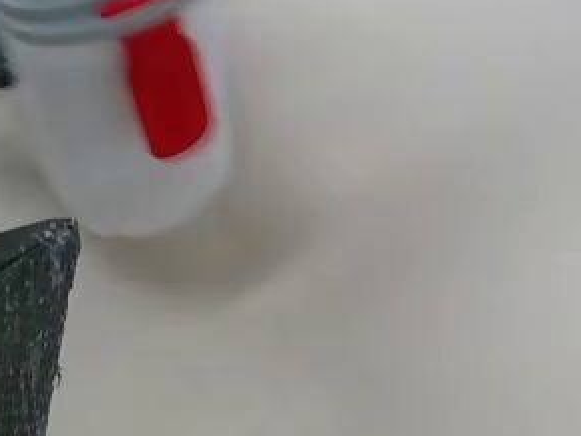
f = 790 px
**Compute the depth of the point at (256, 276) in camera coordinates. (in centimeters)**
20.0 centimeters.

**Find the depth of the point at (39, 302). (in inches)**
3.4 inches.

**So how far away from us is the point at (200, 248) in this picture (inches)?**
Estimated at 8.1 inches.

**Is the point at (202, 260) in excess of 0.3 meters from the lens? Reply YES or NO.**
NO.

